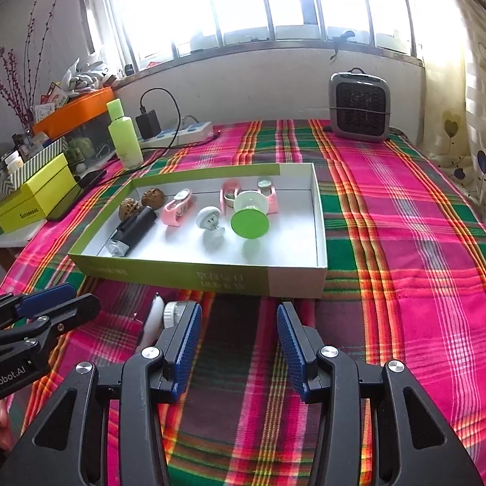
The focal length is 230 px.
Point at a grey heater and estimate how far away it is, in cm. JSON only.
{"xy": [360, 97], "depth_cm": 29.5}
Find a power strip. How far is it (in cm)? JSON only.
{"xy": [198, 132], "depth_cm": 44.3}
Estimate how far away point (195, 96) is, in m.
0.553
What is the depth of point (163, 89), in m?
0.542
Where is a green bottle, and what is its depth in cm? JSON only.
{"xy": [121, 129], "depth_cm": 36.3}
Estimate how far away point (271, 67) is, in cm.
46.1
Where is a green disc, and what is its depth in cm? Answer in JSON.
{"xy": [250, 223], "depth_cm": 19.9}
